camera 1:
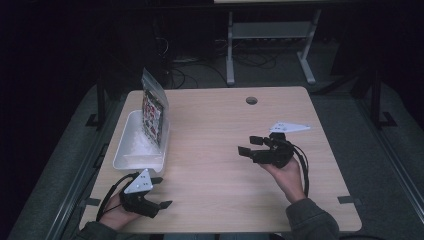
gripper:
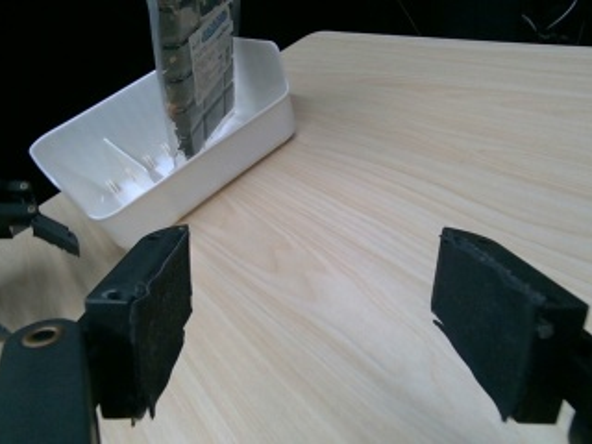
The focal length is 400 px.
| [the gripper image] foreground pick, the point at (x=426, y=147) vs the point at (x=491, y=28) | point at (x=426, y=147) |
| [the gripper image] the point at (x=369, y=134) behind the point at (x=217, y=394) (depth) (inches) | 5.7 |
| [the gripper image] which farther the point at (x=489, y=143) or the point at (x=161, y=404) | point at (x=489, y=143) |
